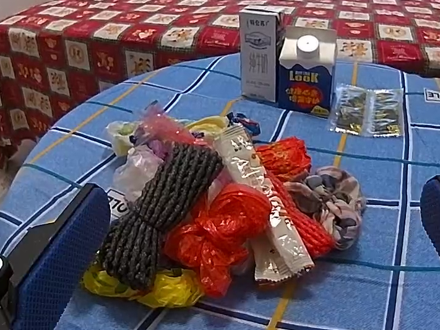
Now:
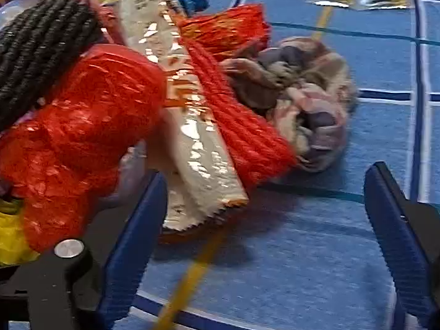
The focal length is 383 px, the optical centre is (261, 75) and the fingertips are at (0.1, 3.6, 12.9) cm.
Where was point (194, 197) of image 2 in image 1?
[286, 264]
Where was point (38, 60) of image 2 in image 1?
[193, 189]
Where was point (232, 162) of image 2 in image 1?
[305, 246]
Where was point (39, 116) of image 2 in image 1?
[197, 221]
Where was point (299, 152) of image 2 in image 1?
[336, 240]
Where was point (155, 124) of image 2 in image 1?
[265, 226]
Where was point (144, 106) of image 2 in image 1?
[262, 218]
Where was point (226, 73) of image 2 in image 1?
[288, 191]
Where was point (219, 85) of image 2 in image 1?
[288, 201]
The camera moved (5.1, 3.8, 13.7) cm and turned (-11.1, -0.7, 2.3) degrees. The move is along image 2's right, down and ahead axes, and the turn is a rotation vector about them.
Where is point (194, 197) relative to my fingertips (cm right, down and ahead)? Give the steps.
Match in image 1: (286, 264)
Lens distortion: too large to triangulate
Depth ≈ 13.6 cm
Right of the camera ≈ -2.5 cm
Down from the camera ≈ 4.6 cm
From the fingertips = (right, down, depth) - fingertips = (-2.5, 4.6, 13.6) - (0.1, 3.6, 12.9) = (-2.6, 1.0, 0.7) cm
Between the fingers? maybe
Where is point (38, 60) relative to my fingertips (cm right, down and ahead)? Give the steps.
Match in image 1: (193, 189)
Lens distortion: too large to triangulate
Depth ≈ 14.3 cm
Right of the camera ≈ -9.5 cm
Down from the camera ≈ -0.6 cm
From the fingertips = (right, down, depth) - fingertips = (-9.5, -0.6, 14.3) - (0.1, 3.6, 12.9) = (-9.6, -4.2, 1.4) cm
Between the fingers? no
